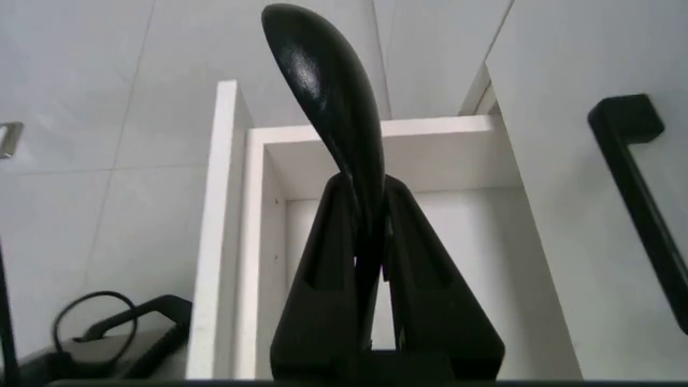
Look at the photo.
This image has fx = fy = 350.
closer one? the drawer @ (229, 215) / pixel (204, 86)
the drawer @ (229, 215)

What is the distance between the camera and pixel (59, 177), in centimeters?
91.2cm

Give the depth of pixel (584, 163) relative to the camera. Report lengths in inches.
7.3in

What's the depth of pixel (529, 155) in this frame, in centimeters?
23.9cm

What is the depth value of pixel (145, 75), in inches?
40.1in

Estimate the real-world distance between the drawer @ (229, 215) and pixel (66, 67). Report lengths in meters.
1.173m

